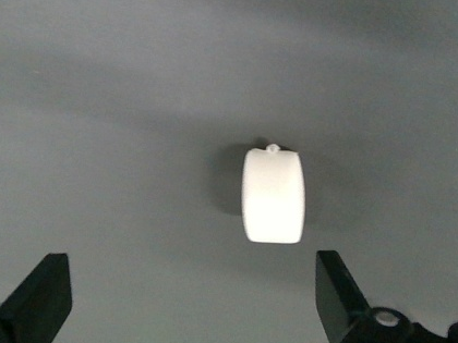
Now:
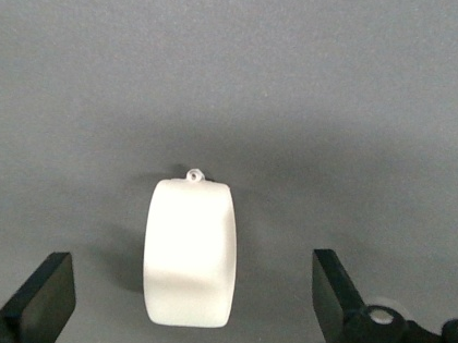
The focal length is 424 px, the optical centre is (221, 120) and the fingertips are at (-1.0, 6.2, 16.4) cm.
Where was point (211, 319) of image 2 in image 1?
[289, 238]
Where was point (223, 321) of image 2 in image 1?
[298, 238]
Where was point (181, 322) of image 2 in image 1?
[271, 241]
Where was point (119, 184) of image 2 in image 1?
[218, 153]
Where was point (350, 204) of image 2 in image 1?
[396, 149]
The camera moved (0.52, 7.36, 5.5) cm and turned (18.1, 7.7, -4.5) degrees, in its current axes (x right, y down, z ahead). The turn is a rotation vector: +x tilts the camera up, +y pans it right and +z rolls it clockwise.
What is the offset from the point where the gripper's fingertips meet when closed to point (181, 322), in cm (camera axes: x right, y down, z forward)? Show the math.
Same point in image 1: (271, 241)
Lens distortion: small
Without the rotation = (271, 241) rotated by (-18.1, -7.7, 4.5) degrees = (200, 407)
Shift in y = 407 - 322 = 85 px
Pixels from centre = 407 - 120 = 287 px
Depth = (focal length × move down - pixels from centre × move ahead) / shift = (424 × 7.36 - 287 × 5.5) / 85 = (3120.64 - 1578.5) / 85 = 1542.14 / 85 = 18.1 cm
Right of the camera = (x - centre x) × depth / focal length = (181 - 221) × 18.1 / 424 = -1.7 cm
Down from the camera = (y - centre y) × depth / focal length = (322 - 120) × 18.1 / 424 = 8.6 cm
From the fingertips = (right, down, depth) - fingertips = (-1.7, 8.6, 18.1) - (-1.0, 6.2, 16.4) = (-0.7, 2.4, 1.7) cm
Between the fingers? no
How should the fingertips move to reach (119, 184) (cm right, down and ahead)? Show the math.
Same point in image 1: (218, 153)
Lens distortion: small
Without the rotation = (218, 153) rotated by (-18.1, -7.7, 4.5) degrees = (149, 295)
Shift in y = 295 - 184 = 111 px
Pixels from centre = 295 - 120 = 175 px
Depth = (focal length × move down - pixels from centre × move ahead) / shift = (424 × 7.36 - 175 × 5.5) / 111 = (3120.64 - 962.5) / 111 = 2158.14 / 111 = 19.4 cm
Right of the camera = (x - centre x) × depth / focal length = (119 - 221) × 19.4 / 424 = -4.7 cm
Down from the camera = (y - centre y) × depth / focal length = (184 - 120) × 19.4 / 424 = 2.9 cm
From the fingertips = (right, down, depth) - fingertips = (-4.7, 2.9, 19.4) - (-1.0, 6.2, 16.4) = (-3.7, -3.3, 3.0) cm
Between the fingers? no
